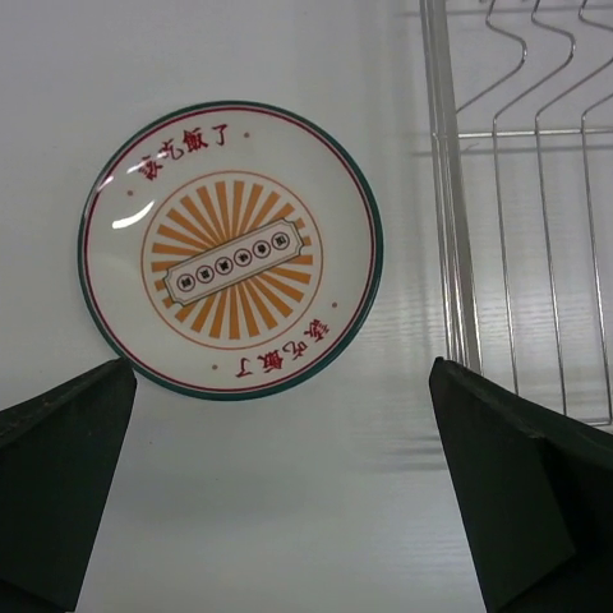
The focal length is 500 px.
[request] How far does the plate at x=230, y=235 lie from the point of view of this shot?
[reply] 34.6 cm
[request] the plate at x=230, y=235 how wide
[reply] 20.2 cm
